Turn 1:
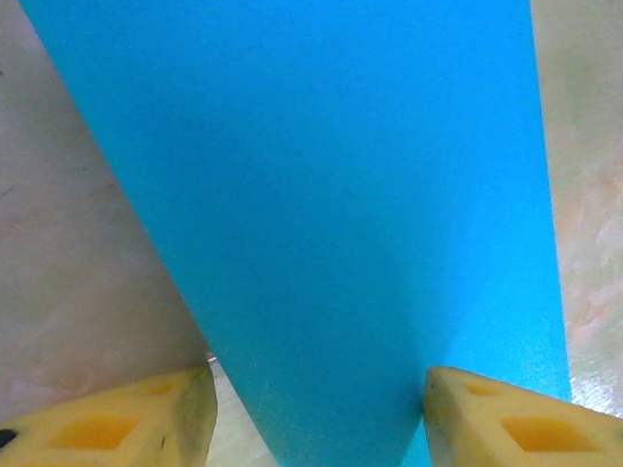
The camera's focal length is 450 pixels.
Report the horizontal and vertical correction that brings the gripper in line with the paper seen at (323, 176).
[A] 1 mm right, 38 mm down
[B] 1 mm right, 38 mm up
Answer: [B] 1 mm right, 38 mm up
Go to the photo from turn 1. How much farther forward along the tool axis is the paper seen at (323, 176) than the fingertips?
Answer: 11 mm
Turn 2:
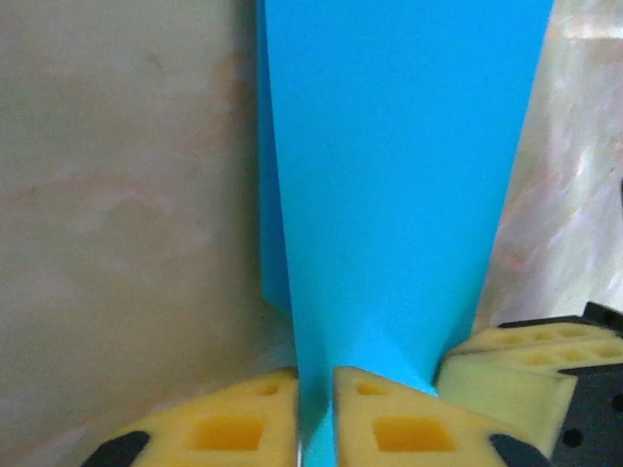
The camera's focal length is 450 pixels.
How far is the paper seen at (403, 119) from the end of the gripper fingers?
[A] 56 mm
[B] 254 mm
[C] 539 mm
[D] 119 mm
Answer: [A] 56 mm
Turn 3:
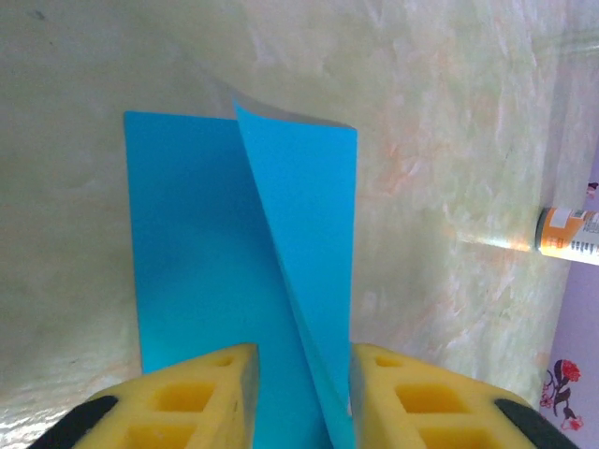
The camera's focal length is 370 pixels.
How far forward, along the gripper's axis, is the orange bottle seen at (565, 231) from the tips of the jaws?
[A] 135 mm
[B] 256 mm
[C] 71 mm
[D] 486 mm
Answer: [B] 256 mm
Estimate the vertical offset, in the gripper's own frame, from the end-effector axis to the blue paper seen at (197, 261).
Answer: 5 mm up
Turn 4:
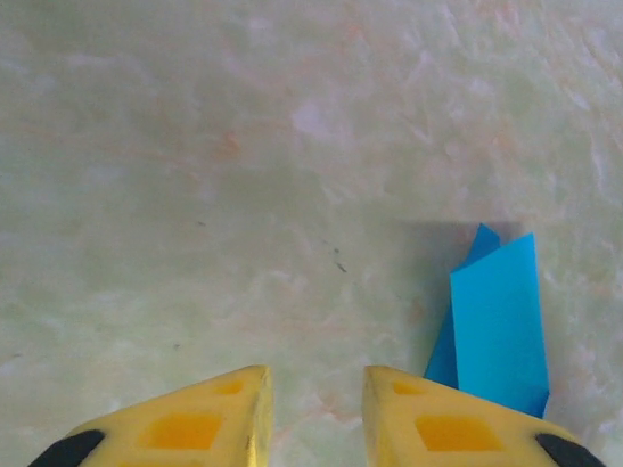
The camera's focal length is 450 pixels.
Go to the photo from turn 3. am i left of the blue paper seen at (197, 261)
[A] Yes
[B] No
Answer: [B] No
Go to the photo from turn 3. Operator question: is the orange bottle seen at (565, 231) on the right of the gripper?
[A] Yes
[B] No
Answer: [A] Yes
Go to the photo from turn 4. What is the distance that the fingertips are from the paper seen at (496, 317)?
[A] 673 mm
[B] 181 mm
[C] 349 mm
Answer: [B] 181 mm
